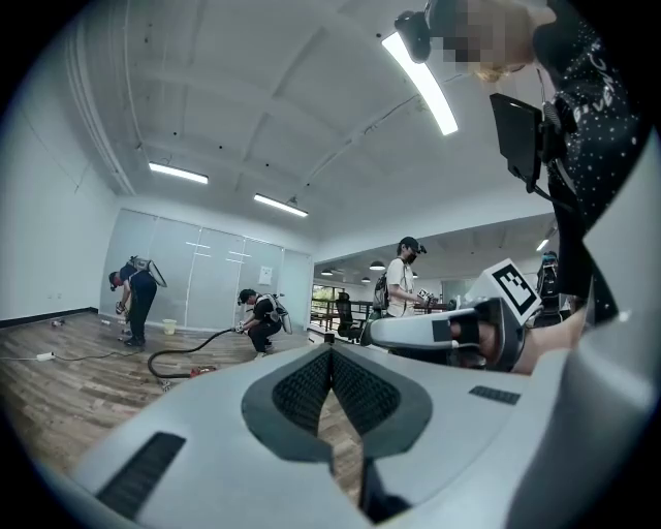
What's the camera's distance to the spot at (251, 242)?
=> 400 centimeters
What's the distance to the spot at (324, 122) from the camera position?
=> 221 centimeters
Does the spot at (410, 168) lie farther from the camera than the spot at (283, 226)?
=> no
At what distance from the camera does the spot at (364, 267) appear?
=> 584 centimeters
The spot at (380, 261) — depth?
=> 544 centimeters
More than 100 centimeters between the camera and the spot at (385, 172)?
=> yes
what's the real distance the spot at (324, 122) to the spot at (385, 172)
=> 176 centimeters
